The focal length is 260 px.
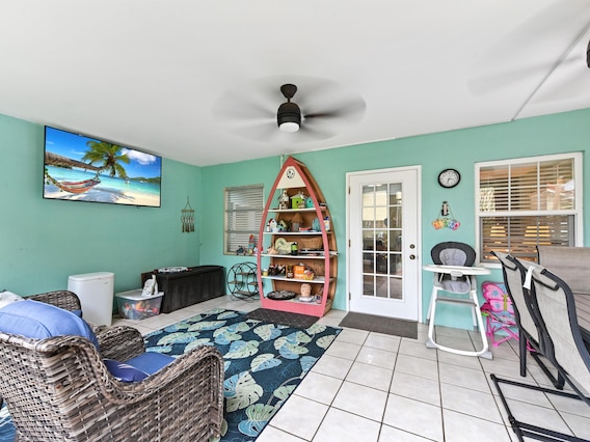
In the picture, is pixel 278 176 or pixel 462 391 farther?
pixel 278 176

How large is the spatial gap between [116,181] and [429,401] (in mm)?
4587

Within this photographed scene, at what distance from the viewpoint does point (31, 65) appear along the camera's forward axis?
2059 millimetres

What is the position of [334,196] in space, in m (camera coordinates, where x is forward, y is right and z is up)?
(4.22, 0.65, 0.40)

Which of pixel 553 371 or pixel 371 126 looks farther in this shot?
pixel 371 126

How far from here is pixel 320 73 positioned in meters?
2.17

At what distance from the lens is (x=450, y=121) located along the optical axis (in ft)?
10.5

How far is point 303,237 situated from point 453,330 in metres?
2.47

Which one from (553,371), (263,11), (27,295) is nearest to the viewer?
(263,11)

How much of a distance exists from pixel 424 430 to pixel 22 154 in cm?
489

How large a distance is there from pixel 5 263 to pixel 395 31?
453 centimetres

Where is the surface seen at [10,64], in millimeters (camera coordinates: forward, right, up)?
(2039, -2294, 1261)

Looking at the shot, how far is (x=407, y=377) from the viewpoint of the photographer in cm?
230

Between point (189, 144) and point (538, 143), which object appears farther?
point (189, 144)

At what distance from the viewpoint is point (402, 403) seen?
1.96 metres

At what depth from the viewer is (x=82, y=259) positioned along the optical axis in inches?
141

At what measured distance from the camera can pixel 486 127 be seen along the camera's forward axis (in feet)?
10.8

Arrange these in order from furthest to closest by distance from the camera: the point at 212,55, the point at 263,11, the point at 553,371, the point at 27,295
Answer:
the point at 27,295 → the point at 553,371 → the point at 212,55 → the point at 263,11

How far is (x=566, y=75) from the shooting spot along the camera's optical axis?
2.22 metres

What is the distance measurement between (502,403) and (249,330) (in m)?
2.53

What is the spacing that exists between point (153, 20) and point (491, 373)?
3895 mm

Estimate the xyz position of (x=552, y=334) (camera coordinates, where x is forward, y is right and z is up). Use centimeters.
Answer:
(155, 153, -68)

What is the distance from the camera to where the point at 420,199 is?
364 cm
